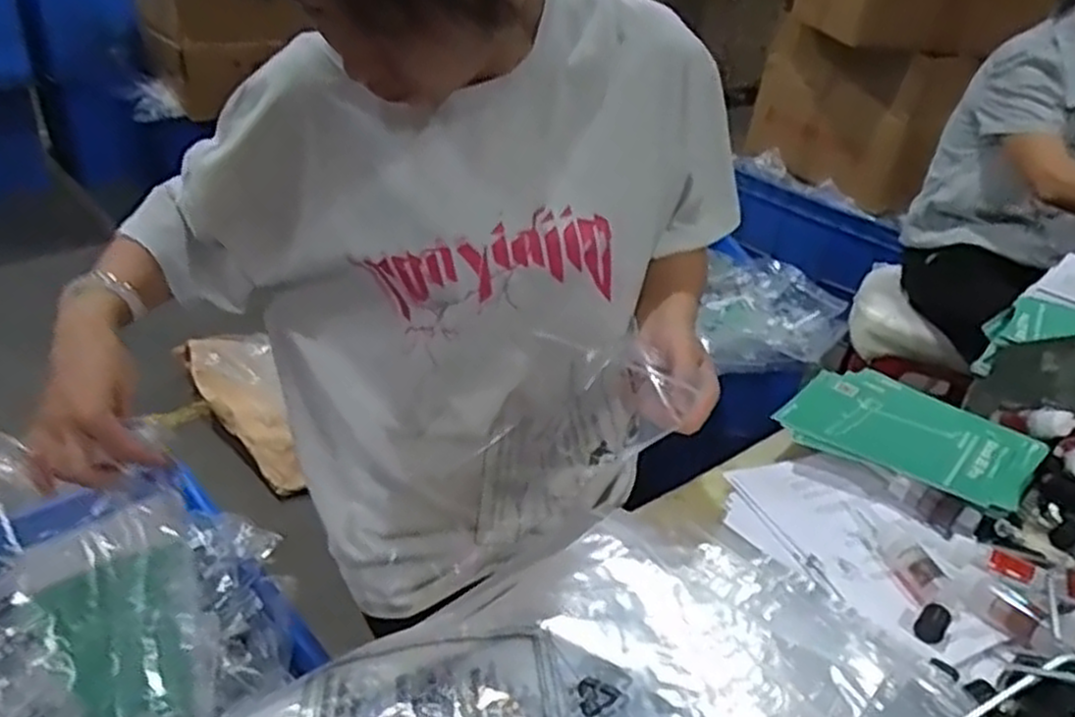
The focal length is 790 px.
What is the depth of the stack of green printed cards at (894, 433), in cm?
72.8
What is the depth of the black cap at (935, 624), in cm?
56.1
